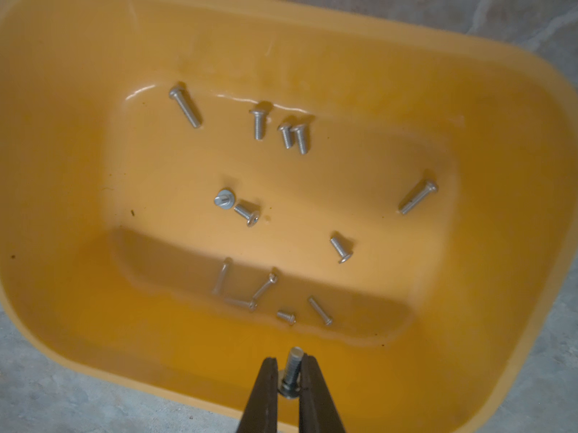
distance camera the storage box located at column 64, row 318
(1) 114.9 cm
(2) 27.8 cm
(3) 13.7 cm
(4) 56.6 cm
(3)
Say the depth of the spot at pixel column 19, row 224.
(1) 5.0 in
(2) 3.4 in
(1)
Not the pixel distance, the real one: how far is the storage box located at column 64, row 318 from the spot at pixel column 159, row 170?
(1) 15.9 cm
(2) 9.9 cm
(2)
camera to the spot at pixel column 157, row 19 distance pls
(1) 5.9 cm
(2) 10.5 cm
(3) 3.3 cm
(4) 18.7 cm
(2)
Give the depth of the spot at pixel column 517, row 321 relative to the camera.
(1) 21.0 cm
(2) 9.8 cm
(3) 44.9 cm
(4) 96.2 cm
(2)
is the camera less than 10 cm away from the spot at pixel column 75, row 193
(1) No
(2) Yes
(1)
